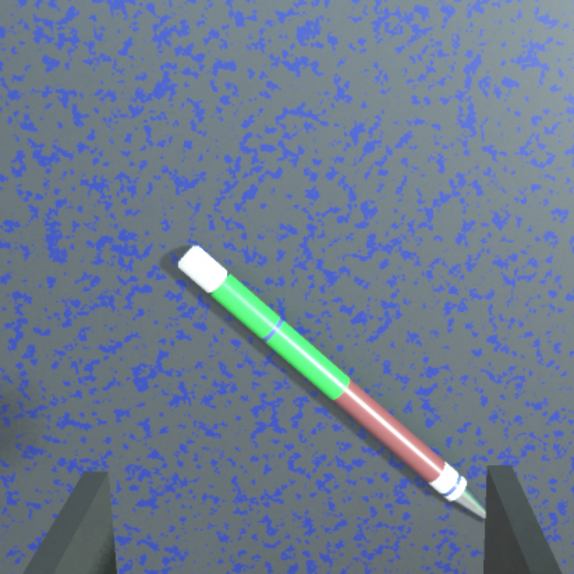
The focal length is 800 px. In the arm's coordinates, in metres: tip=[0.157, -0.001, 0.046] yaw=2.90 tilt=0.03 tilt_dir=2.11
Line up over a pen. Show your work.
Pen: at (328, 378)
Going straight down, the gripper lands at: (303, 313)
Error right in the picture ≈ 0.007 m
Error up in the picture ≈ -0.018 m
Picture right, in the arm's axes = (cos(yaw), sin(yaw)) = (cos(2.90), sin(2.90)) = (-0.971, 0.239)
Picture up, in the arm's axes = (-sin(yaw), cos(yaw)) = (-0.239, -0.971)
Move = error right × picture right + error up × picture up = 0.007 × (-0.971, 0.239) + (-0.018) × (-0.239, -0.971) = (-0.002, 0.019) m
Target = tip + move = (0.157, -0.001) + (-0.002, 0.019) = (0.155, 0.018) m
Distance to move = √((-0.002)² + 0.019²) = 0.019 m
Lined up to begin with (within 0.02 m)? 0.019 < 0.02, so yes
